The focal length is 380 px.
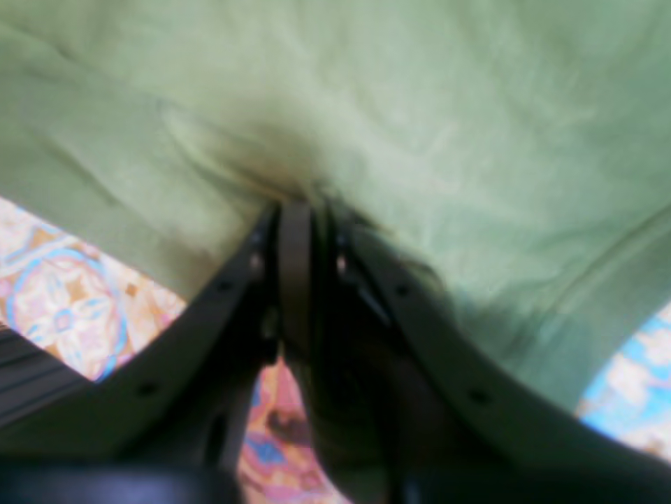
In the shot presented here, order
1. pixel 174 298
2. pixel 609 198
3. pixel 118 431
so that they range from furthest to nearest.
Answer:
pixel 174 298
pixel 609 198
pixel 118 431

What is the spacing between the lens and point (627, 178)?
14.4 cm

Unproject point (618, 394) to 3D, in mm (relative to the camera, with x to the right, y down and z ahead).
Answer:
(117, 59, 164)

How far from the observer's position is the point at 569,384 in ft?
0.492

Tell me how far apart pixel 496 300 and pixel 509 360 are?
0.022 meters

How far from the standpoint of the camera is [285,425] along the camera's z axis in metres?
0.196

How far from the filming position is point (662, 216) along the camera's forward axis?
0.142 metres

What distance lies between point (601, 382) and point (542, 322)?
4.1 cm

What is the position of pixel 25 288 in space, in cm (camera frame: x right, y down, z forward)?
(-19.5, 2.3, 22.8)

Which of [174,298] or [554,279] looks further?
[174,298]

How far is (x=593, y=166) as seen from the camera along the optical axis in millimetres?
145

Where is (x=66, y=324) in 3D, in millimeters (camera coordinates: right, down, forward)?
(-164, 44, 222)

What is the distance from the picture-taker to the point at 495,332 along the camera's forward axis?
14.9 centimetres

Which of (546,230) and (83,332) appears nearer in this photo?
(546,230)

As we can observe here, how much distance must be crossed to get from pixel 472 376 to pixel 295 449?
161 mm

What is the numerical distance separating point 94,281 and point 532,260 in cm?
22.8

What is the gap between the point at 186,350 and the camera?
0.065 meters

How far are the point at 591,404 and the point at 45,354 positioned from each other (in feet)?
1.404

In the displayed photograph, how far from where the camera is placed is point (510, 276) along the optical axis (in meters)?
0.150

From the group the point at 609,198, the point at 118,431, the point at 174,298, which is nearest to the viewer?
the point at 118,431

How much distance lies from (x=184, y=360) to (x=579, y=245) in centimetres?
14.4

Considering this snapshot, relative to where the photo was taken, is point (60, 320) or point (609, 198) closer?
point (609, 198)

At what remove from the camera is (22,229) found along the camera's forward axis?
228 millimetres
